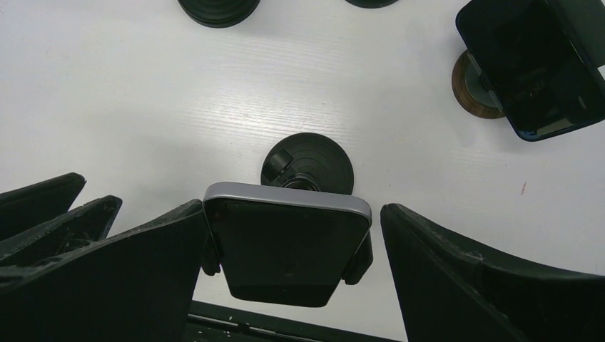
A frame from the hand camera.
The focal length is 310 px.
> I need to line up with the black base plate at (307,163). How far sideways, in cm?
Right by 1 centimeter.
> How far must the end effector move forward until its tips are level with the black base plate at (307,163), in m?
0.16 meters.
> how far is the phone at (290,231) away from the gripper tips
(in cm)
2 centimeters.
